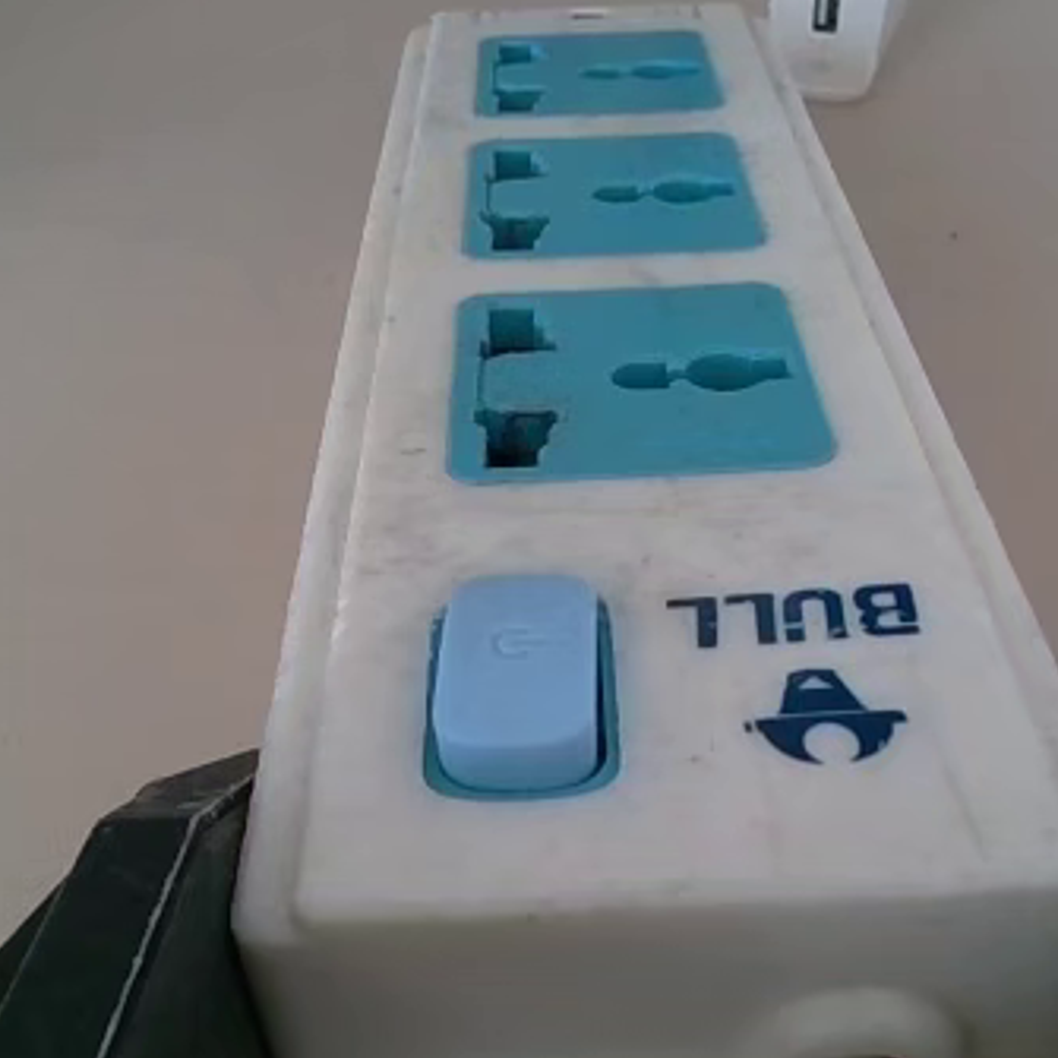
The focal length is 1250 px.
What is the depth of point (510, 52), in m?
0.17
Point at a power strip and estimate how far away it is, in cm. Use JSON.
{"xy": [680, 787], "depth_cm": 7.7}
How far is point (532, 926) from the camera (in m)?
0.07
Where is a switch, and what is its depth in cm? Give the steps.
Location: (519, 642)
Endpoints: (434, 683), (598, 683)
Size in the image = 598 - 434 = 164 px
Actual size: about 1.1 cm
Distance = focal length * actual size / size in the image = 1250 * 1.1 / 164 = 8.4 cm
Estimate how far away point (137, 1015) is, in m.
0.06
